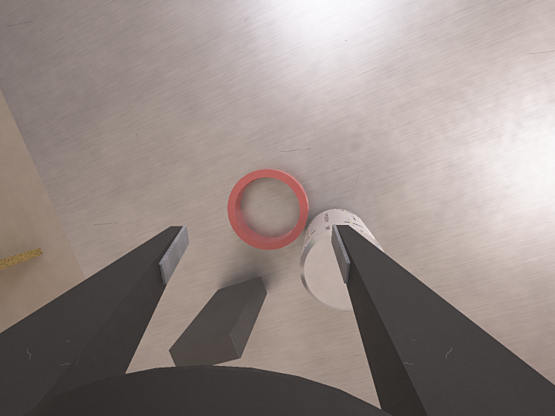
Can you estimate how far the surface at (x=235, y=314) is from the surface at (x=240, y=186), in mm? 138
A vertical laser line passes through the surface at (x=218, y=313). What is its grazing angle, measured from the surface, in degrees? 0
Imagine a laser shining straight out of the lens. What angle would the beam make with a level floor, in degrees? 78
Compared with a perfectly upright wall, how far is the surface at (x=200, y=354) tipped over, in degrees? 90
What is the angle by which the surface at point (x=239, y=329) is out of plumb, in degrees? 0
